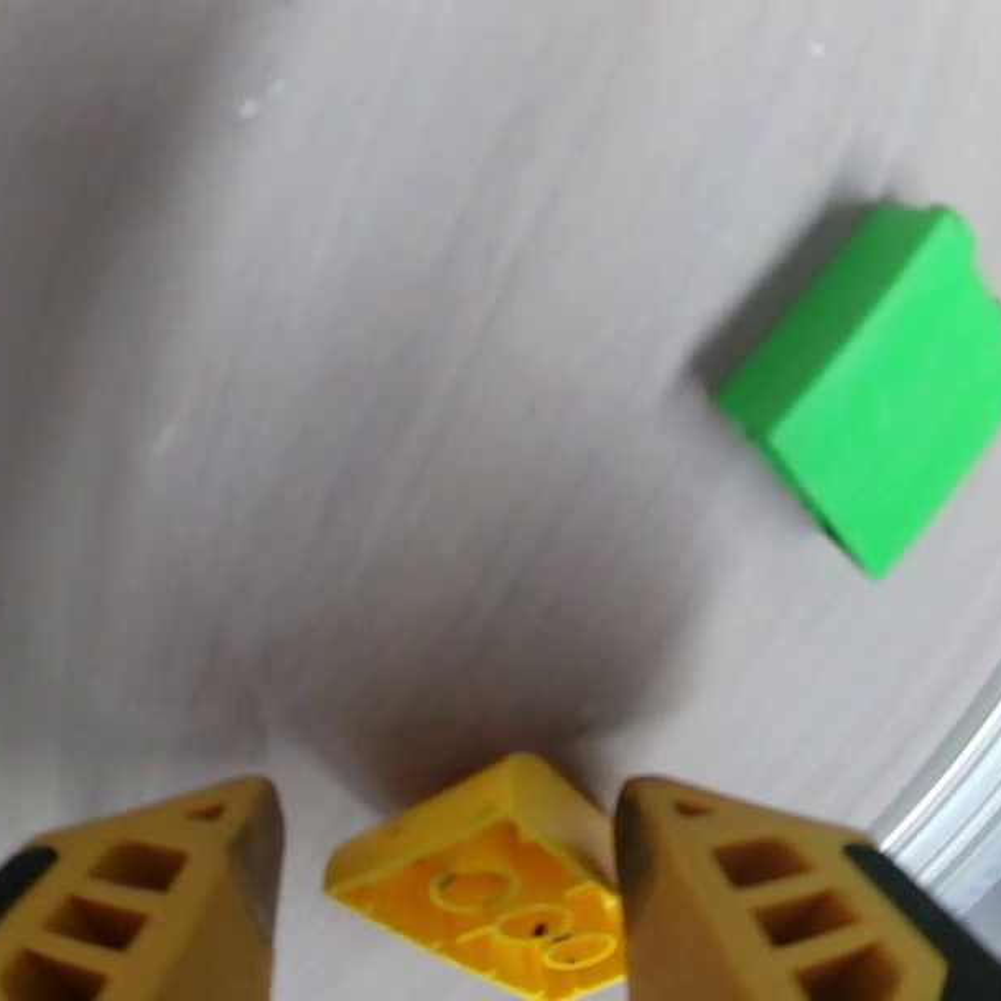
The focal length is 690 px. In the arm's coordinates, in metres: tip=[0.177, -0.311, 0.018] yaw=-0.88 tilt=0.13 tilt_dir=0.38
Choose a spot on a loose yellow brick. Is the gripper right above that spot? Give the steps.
Loose yellow brick: pixel (484, 889)
Spot straight below the gripper: (449, 818)
Offset right in the picture ~ 0.005 m
Offset up in the picture ~ -0.010 m
Picture right, in the arm's axes = (cos(yaw), sin(yaw)) = (cos(-0.88), sin(-0.88)) = (0.637, -0.771)
Picture up, in the arm's axes = (-sin(yaw), cos(yaw)) = (0.771, 0.637)
Move = offset right * picture right + offset up * picture up = 0.005 * (0.637, -0.771) + (-0.010) * (0.771, 0.637) = (-0.005, -0.010) m
Goal = tip + move = (0.177, -0.311) + (-0.005, -0.010) = (0.172, -0.321) m
Distance to move = sqrt((-0.005)**2 + (-0.010)**2) = 0.011 m
Lined up (within 0.02 m)? 0.011 < 0.02, so yes
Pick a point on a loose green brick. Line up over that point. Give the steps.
Loose green brick: pixel (879, 386)
Spot straight below the gripper: (449, 818)
Offset right in the picture ~ 0.047 m
Offset up in the picture ~ 0.065 m
Picture right, in the arm's axes = (cos(yaw), sin(yaw)) = (cos(-0.88), sin(-0.88)) = (0.637, -0.771)
Picture up, in the arm's axes = (-sin(yaw), cos(yaw)) = (0.771, 0.637)
Move = offset right * picture right + offset up * picture up = 0.047 * (0.637, -0.771) + 0.065 * (0.771, 0.637) = (0.080, 0.005) m
Goal = tip + move = (0.177, -0.311) + (0.080, 0.005) = (0.257, -0.306) m
Distance to move = sqrt(0.080**2 + 0.005**2) = 0.080 m
Already lined up (within 0.02 m)? 0.080 >= 0.02, so no
